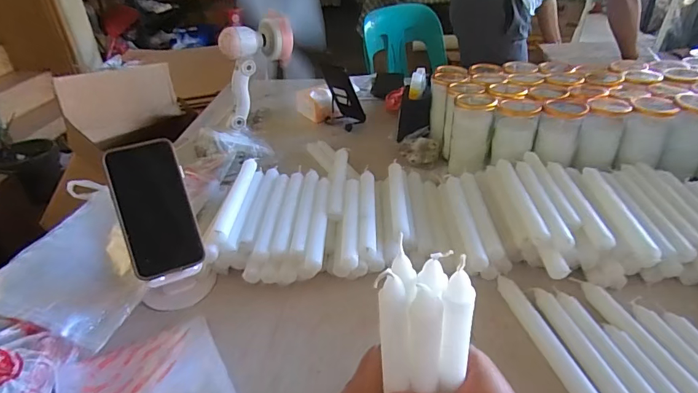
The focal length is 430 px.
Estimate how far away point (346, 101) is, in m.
0.913
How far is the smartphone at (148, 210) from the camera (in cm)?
51.2
